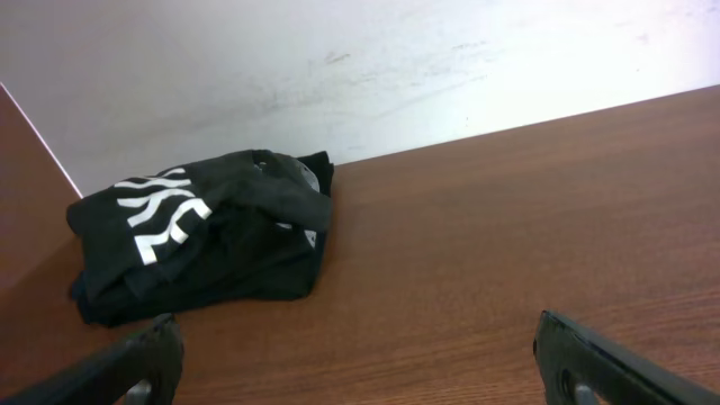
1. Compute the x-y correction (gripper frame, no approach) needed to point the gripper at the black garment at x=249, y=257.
The in-plane displacement from the gripper axis to the black garment at x=249, y=257 amounts to 11.4 cm to the left and 14.0 cm down.
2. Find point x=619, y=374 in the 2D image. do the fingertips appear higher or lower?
In the 2D image, the fingertips appear higher than point x=619, y=374.
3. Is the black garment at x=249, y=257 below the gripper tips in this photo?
No.
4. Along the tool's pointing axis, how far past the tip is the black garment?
The forward offset of the black garment from the gripper's fingertips along the gripper's axis is 23.9 cm.
